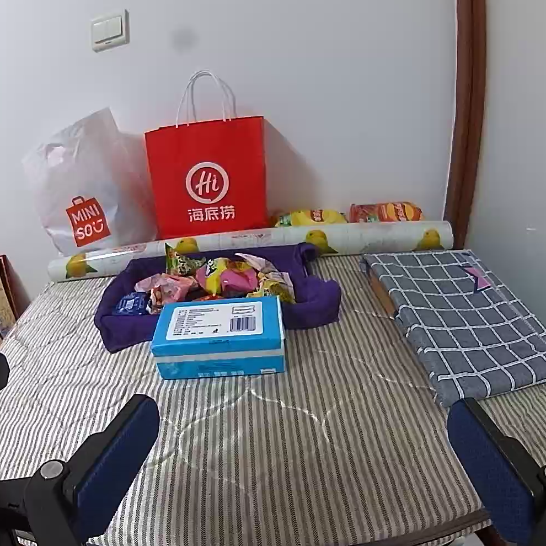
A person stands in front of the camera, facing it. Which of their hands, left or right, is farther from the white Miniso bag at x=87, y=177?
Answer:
left
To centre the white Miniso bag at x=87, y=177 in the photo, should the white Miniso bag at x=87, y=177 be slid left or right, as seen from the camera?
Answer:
right
